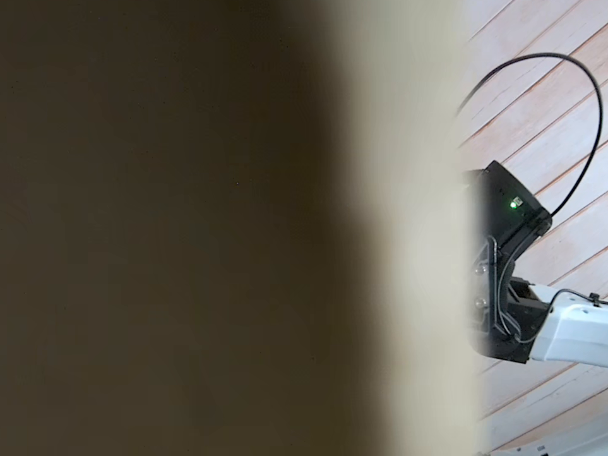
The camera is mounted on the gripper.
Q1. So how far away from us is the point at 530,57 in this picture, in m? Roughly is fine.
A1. 0.70

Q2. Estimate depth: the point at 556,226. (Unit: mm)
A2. 733

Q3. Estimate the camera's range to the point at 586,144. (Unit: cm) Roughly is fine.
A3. 70

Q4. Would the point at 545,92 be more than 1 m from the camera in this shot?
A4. no

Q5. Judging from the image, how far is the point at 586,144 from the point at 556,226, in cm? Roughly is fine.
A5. 13

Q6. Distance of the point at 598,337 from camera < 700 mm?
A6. yes

